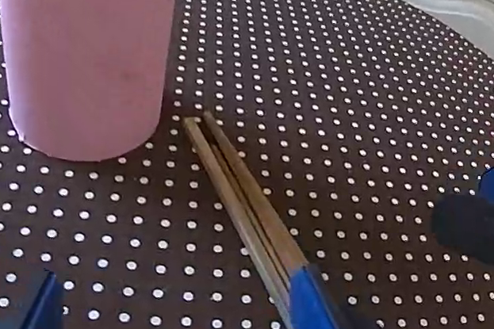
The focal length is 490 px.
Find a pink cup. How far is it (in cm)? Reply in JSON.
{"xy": [89, 9], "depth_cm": 17.6}
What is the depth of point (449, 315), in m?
0.19
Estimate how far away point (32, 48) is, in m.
0.19
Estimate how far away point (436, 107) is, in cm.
30.3
